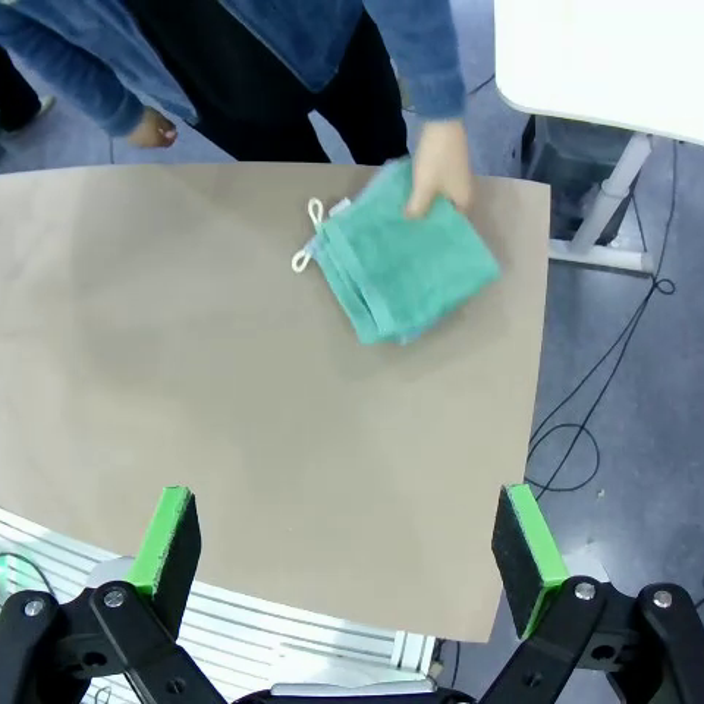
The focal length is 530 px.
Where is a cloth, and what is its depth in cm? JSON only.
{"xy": [396, 272], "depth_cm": 62.0}
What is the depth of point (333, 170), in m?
0.717
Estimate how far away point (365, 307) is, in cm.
63.6
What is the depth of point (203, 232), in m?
0.745
